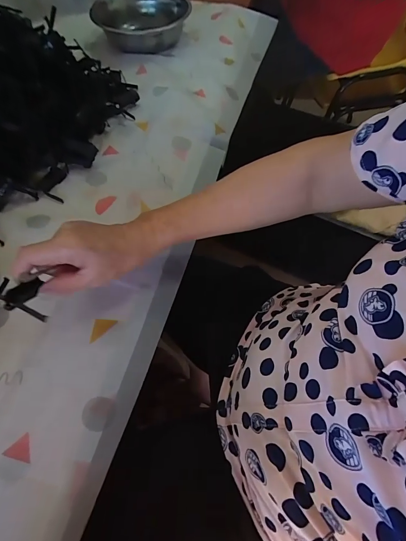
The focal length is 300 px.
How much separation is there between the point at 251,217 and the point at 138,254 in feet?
0.453

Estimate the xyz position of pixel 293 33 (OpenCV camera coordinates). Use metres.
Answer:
(0.235, -0.613, 0.805)

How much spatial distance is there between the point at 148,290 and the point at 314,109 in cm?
152.8

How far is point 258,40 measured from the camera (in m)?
0.725

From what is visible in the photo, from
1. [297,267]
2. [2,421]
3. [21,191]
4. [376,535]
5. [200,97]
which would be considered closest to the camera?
[376,535]

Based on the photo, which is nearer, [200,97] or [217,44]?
[200,97]

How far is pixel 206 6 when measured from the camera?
0.722 meters

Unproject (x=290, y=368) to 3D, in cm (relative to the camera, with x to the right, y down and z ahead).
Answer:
(8.3, 9.4, 28.6)

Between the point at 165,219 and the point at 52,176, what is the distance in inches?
9.51

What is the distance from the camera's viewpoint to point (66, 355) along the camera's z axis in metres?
0.330

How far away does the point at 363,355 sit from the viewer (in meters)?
0.234

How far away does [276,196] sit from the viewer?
34.6 centimetres

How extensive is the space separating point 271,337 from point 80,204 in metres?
0.325

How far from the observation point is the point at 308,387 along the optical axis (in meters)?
0.254

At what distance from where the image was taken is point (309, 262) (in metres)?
0.849

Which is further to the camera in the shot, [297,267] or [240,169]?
[297,267]

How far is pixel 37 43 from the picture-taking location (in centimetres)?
48.0

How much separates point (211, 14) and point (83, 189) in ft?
1.907

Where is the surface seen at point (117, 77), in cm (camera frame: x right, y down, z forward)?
(-16.2, -36.5, 59.2)

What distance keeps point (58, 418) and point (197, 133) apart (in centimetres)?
45.6

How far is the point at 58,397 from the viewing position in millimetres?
310

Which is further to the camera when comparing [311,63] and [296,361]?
[311,63]

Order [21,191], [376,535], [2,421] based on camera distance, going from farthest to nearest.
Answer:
[21,191] → [2,421] → [376,535]
